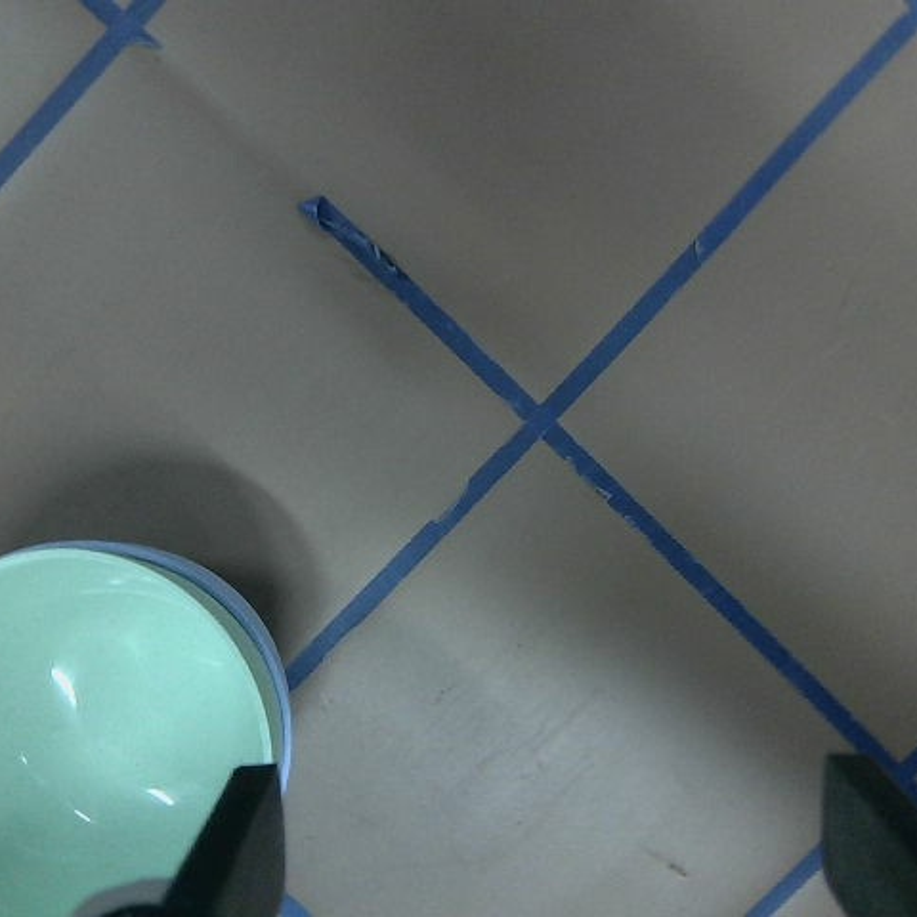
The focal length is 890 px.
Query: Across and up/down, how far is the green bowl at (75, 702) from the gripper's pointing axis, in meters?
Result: 0.188 m left, 0.072 m down
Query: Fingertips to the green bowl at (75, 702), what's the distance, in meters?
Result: About 0.295 m
